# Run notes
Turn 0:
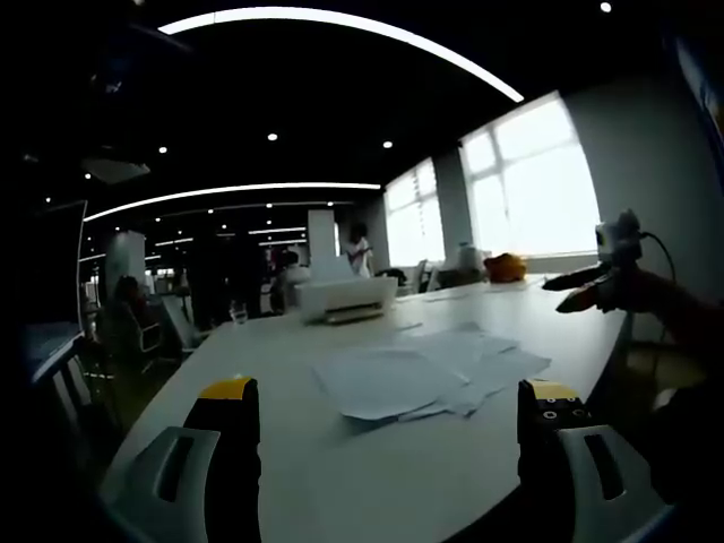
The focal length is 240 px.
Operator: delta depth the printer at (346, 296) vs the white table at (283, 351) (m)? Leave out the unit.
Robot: 0.40
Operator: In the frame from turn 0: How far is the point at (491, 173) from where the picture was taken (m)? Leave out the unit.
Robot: 2.64
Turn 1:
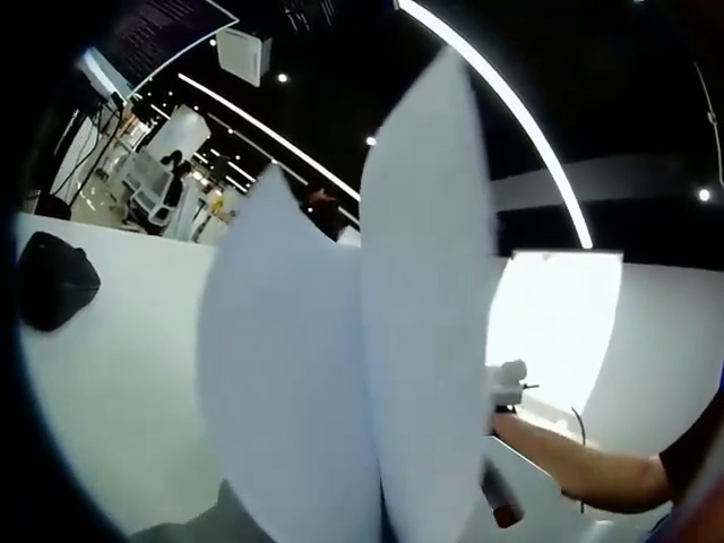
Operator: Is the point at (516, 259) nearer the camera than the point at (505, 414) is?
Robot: No.
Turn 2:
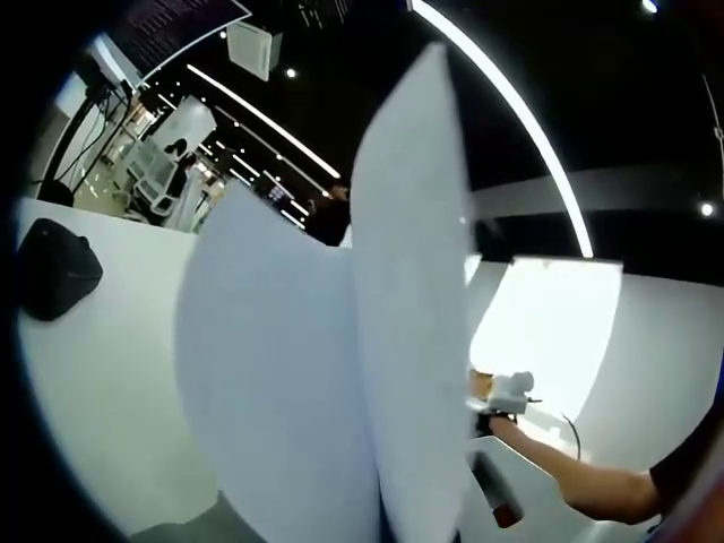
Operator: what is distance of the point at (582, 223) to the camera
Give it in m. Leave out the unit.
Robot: 1.54
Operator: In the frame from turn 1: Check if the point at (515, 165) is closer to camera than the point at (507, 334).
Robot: Yes.
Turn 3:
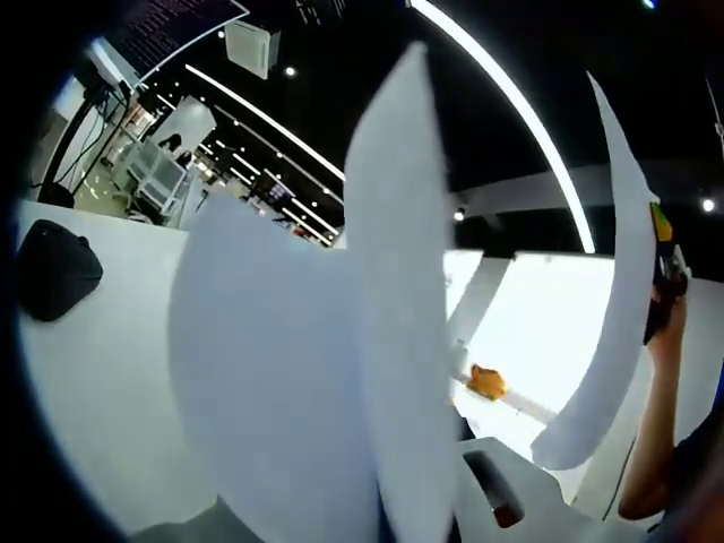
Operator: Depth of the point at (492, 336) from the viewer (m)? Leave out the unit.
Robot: 2.85
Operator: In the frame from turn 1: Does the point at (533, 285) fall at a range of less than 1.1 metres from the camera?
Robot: No.
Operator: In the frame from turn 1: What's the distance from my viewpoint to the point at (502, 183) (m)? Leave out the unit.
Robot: 2.37
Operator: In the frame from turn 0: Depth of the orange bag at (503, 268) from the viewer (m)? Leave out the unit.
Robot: 1.57
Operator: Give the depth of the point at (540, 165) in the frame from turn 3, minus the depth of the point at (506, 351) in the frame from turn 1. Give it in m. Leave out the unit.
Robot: -0.75
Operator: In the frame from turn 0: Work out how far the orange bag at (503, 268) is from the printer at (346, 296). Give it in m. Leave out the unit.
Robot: 1.19
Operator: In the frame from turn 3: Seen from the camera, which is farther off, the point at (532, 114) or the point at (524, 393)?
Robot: point at (524, 393)
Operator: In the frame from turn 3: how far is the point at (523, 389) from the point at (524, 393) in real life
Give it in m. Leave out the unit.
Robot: 0.05
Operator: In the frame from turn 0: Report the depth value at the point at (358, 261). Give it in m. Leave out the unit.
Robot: 3.36
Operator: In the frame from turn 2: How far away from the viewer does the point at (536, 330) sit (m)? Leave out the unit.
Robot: 2.39
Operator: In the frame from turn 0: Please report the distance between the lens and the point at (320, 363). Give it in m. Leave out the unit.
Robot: 0.49
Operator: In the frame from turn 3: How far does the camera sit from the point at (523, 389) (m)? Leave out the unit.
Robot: 2.08
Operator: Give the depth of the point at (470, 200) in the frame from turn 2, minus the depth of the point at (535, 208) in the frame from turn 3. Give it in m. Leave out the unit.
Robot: 0.63
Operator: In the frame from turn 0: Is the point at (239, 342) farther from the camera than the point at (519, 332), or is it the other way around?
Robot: point at (239, 342)
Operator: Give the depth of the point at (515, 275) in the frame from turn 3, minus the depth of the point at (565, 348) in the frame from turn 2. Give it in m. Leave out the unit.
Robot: 1.15
